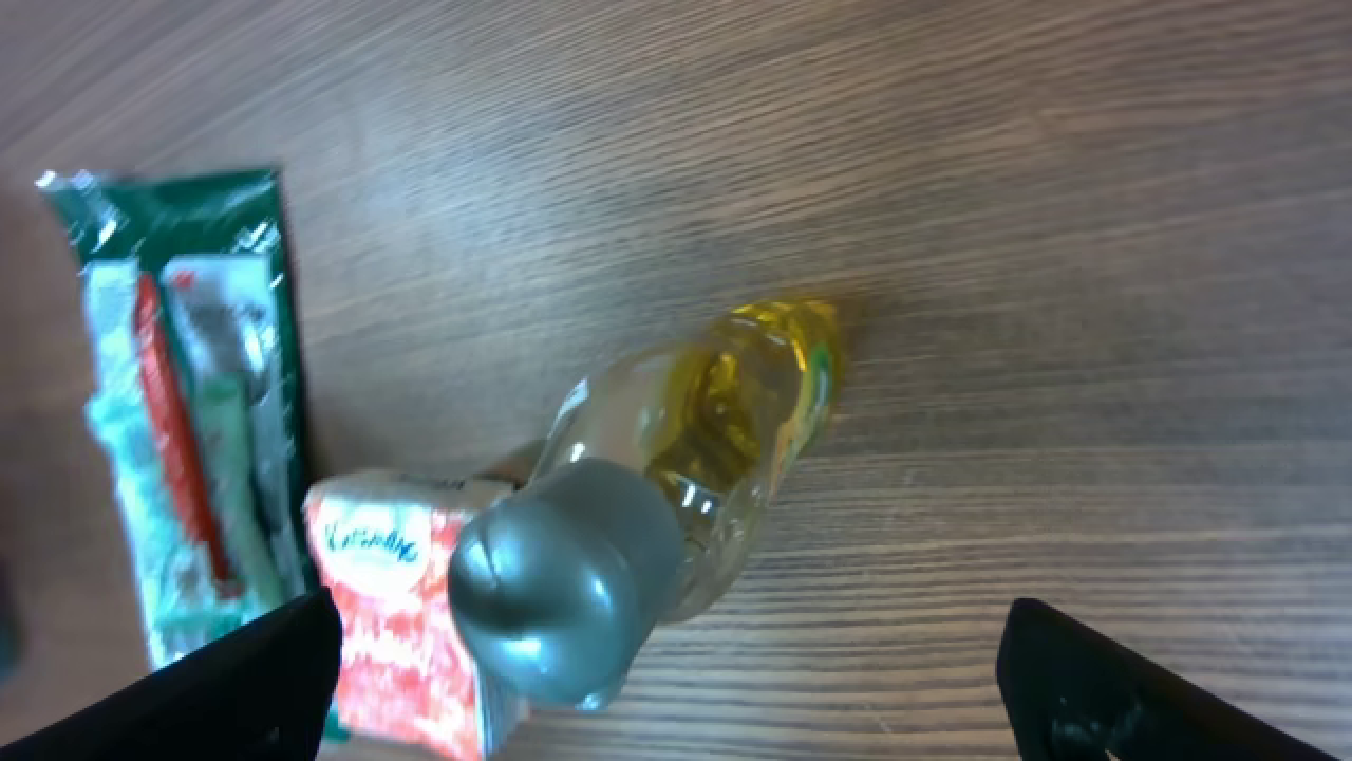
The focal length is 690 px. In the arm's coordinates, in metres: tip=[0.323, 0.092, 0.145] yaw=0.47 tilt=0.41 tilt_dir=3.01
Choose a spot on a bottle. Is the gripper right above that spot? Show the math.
Bottle: pixel (603, 552)
Spot straight below the gripper: (681, 609)
Error right in the image ≈ -0.009 m
Error up in the image ≈ 0.011 m
Image right, in the arm's axes = (cos(yaw), sin(yaw)) = (cos(0.47), sin(0.47)) = (0.892, 0.453)
Image up, in the arm's axes = (-sin(yaw), cos(yaw)) = (-0.453, 0.892)
Move = error right · image right + error up · image up = -0.009 · (0.892, 0.453) + 0.011 · (-0.453, 0.892) = (-0.013, 0.006) m
Goal = tip + move = (0.323, 0.092) + (-0.013, 0.006) = (0.310, 0.098) m
Length of the move = √((-0.013)² + 0.006²) = 0.014 m
Lined up (within 0.02 m)? 0.014 < 0.02, so yes
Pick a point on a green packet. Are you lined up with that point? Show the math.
Green packet: pixel (184, 229)
Spot straight below the gripper: (681, 609)
Error right in the image ≈ -0.303 m
Error up in the image ≈ 0.056 m
Image right, in the arm's axes = (cos(yaw), sin(yaw)) = (cos(0.47), sin(0.47)) = (0.892, 0.453)
Image up, in the arm's axes = (-sin(yaw), cos(yaw)) = (-0.453, 0.892)
Move = error right · image right + error up · image up = -0.303 · (0.892, 0.453) + 0.056 · (-0.453, 0.892) = (-0.296, -0.087) m
Goal = tip + move = (0.323, 0.092) + (-0.296, -0.087) = (0.027, 0.005) m
Length of the move = √((-0.296)² + (-0.087)²) = 0.309 m
Lined up (within 0.02 m)? 0.309 ≥ 0.02, so no
